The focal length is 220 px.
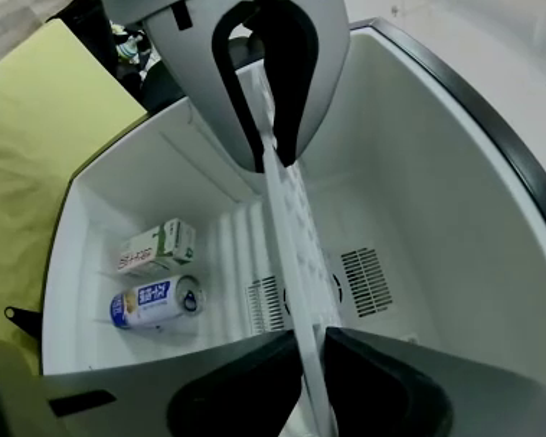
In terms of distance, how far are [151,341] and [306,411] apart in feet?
0.787

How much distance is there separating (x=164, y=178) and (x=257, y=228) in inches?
6.09

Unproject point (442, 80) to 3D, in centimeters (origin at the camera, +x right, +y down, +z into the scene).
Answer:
(10.5, -9.3, 10.1)

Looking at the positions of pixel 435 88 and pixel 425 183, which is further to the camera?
pixel 425 183

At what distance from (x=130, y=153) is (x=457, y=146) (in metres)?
0.321

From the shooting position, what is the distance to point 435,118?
0.110 metres

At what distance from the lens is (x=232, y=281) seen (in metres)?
0.336

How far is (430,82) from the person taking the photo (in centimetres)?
10.5

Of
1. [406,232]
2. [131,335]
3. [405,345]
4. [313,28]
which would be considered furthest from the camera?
[131,335]

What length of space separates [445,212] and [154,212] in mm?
373

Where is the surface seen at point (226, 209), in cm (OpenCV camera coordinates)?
(-7.9, -1.5, 38.0)

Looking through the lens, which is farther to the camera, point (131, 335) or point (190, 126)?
point (131, 335)

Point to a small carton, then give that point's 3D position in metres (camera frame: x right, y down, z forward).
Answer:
(156, 244), at (-0.151, 0.032, 0.274)

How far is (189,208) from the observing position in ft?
1.155

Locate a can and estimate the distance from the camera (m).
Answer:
(150, 305), 0.229 m

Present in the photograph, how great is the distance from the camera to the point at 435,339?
19.0 centimetres

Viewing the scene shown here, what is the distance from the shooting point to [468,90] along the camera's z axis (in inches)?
3.53

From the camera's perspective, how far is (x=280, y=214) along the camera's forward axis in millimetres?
121

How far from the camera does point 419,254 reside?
20.7cm
